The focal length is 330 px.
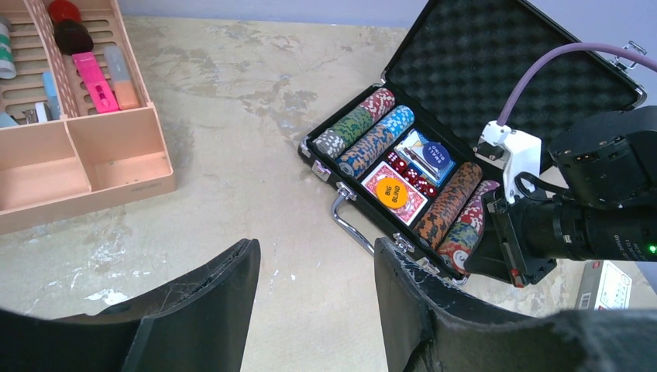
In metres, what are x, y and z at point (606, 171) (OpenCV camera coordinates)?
(0.192, -0.012, 0.231)

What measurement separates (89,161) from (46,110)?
0.088 meters

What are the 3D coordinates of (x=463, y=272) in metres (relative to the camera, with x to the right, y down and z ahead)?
(0.172, 0.110, 0.439)

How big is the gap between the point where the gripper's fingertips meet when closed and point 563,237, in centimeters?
25.0

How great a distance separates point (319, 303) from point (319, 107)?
0.313m

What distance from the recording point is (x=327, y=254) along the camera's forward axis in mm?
439

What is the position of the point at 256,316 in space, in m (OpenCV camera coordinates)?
(-0.088, 0.146, 0.380)

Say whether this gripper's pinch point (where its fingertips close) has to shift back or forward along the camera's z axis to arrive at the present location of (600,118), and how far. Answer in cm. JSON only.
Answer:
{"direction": "forward", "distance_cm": 9.5}

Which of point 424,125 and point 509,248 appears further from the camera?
point 424,125

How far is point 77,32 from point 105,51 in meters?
0.035

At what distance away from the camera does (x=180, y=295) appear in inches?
3.19

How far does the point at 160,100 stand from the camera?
0.474 metres

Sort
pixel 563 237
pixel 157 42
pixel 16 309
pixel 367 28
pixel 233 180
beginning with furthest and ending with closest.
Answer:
pixel 367 28
pixel 157 42
pixel 233 180
pixel 16 309
pixel 563 237

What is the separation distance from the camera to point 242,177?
45.5 centimetres

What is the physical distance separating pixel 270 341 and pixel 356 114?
0.332 metres

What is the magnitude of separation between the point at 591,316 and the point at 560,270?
0.631 meters

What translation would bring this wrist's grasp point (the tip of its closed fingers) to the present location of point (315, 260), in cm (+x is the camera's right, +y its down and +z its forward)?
(-1.5, 6.7, 28.3)

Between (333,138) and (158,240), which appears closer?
(158,240)

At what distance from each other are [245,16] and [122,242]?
442 millimetres

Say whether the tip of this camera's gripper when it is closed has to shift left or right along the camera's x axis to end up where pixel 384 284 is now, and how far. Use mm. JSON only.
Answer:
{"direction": "right", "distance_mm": 26}

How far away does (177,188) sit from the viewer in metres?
0.421

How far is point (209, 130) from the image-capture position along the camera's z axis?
1.553ft

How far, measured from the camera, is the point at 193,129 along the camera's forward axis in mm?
466

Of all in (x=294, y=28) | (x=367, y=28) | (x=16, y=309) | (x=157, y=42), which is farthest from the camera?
(x=367, y=28)

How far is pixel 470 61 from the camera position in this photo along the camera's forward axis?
0.491 meters

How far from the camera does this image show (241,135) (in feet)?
1.592

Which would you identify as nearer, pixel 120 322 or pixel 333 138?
pixel 120 322
